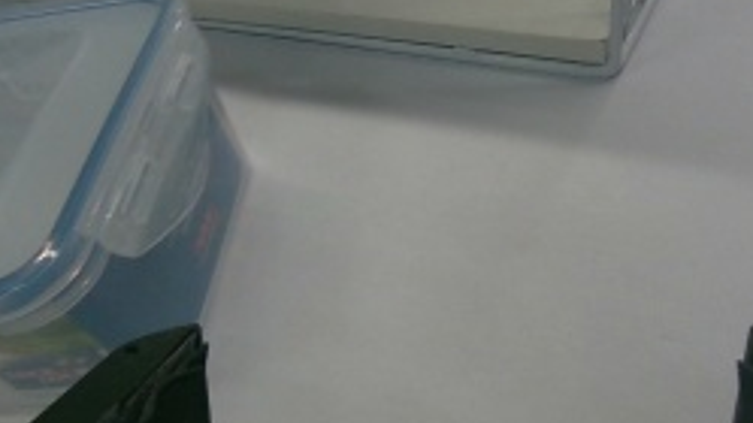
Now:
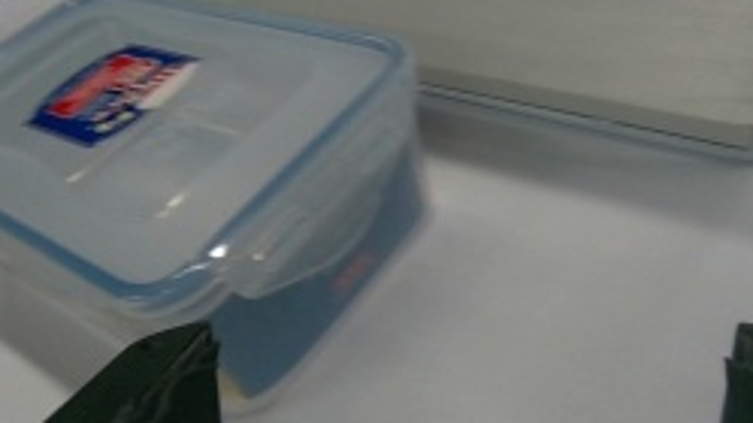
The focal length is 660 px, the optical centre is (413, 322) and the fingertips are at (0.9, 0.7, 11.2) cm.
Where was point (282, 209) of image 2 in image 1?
[125, 160]
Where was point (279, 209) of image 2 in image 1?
[122, 161]
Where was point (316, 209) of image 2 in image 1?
[158, 154]
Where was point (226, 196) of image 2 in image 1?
[61, 169]
